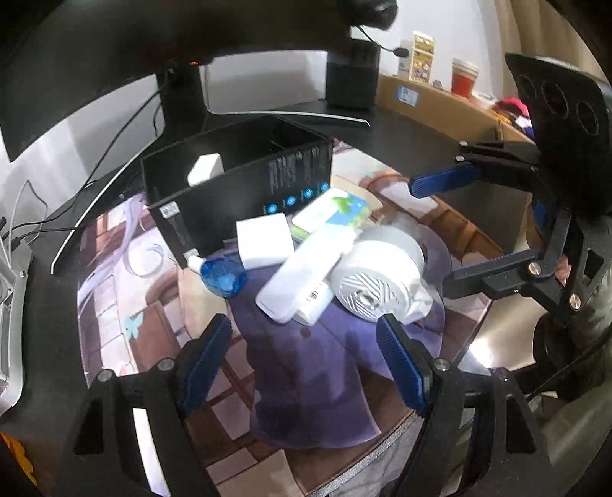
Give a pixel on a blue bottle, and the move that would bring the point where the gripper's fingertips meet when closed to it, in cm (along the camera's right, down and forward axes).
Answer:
[220, 275], offset (-6.5, -1.8, 4.5)

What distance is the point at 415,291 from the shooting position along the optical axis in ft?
0.445

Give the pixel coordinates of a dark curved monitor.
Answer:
(95, 57)

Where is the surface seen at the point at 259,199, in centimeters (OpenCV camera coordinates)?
(-4.0, -4.9, 20.4)

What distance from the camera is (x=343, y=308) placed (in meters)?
0.172

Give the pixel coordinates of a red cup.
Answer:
(463,77)

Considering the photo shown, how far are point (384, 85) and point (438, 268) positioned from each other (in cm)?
60.9

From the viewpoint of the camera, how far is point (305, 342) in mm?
155

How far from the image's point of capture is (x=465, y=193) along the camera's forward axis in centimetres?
28.4

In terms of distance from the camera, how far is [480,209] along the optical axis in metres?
0.262

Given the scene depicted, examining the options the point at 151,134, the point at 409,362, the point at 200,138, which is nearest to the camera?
the point at 409,362

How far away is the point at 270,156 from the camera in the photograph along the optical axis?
181 millimetres

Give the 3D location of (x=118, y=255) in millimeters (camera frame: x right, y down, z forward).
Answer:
(-209, 2, 202)

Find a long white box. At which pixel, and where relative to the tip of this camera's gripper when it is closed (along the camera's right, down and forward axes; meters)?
(306, 271), offset (0.002, -0.023, 0.032)

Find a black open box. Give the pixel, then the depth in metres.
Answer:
[244, 183], 0.182 metres

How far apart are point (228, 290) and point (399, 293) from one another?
12.1 centimetres

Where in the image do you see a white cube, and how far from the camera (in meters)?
(264, 240), 0.180 meters

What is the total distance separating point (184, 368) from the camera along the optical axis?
68 millimetres

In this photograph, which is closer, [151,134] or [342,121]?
[342,121]

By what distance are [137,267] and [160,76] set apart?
0.351m

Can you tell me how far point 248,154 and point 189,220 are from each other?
0.158 metres

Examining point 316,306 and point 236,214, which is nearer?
point 316,306

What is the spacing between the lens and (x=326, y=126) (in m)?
0.421
